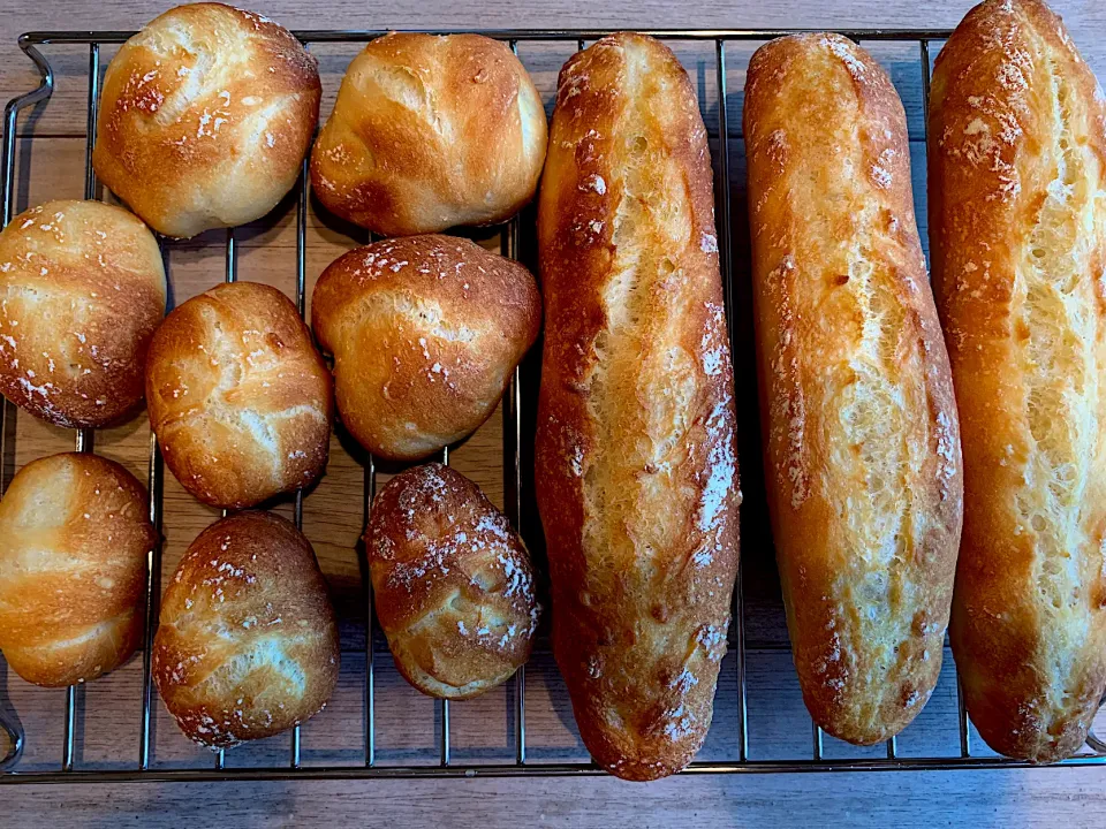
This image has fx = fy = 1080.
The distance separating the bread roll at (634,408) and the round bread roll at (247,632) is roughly 14.7 cm.
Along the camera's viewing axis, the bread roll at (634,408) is 34.9 cm out.
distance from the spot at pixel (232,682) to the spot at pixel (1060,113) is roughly 33.4 cm
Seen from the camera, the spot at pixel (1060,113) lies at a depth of 36.3 cm.
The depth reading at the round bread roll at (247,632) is 35.6 cm.
